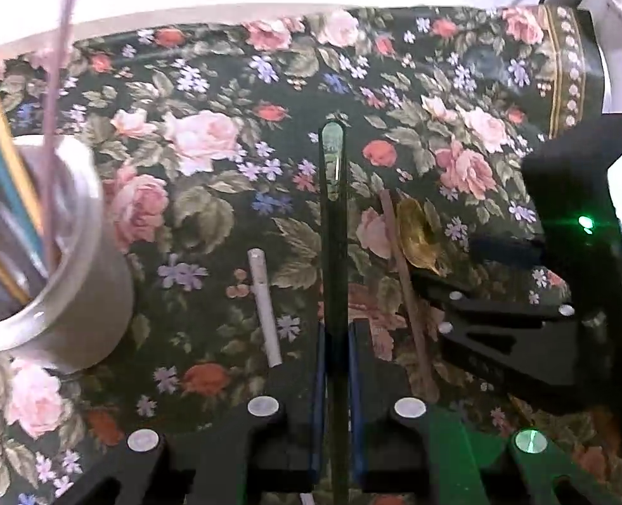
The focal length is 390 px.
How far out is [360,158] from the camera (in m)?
0.28

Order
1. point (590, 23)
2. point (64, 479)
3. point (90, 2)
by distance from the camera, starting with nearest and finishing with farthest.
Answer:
1. point (64, 479)
2. point (90, 2)
3. point (590, 23)

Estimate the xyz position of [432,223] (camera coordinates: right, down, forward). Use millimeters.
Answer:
(86, -21, 268)

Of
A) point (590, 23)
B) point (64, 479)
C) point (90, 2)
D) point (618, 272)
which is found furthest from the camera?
point (590, 23)

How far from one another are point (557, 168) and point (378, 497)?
0.19 metres

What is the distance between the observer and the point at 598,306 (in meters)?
0.11

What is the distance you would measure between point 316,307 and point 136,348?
10.7cm

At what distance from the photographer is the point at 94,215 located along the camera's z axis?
0.13 m

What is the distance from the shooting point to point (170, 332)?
20.3 centimetres

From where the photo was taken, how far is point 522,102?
341mm

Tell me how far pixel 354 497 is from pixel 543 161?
18.9cm

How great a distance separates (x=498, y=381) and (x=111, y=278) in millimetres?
173

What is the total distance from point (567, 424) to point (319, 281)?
215mm

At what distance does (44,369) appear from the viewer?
174 mm

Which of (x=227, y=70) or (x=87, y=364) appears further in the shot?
(x=227, y=70)

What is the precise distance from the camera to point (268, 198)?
0.825 feet

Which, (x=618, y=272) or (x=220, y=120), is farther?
(x=220, y=120)

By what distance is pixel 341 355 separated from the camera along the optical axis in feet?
0.37

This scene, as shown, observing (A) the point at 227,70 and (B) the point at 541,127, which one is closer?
(A) the point at 227,70

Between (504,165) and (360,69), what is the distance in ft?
0.53

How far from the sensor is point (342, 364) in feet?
0.38

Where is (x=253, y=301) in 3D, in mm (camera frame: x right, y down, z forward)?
(-33, 28, 221)

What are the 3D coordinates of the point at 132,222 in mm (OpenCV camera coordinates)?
(-111, -17, 223)
